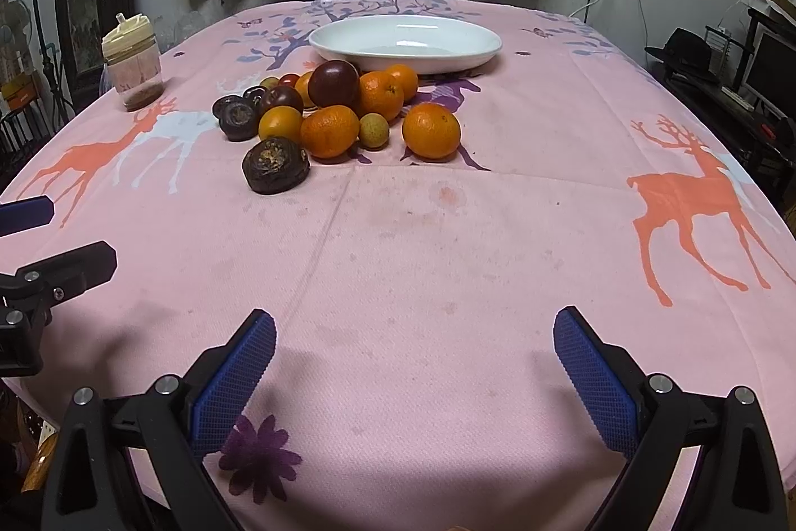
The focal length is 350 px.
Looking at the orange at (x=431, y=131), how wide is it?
around 41 millimeters
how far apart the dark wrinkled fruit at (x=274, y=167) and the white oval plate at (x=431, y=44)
around 354 millimeters
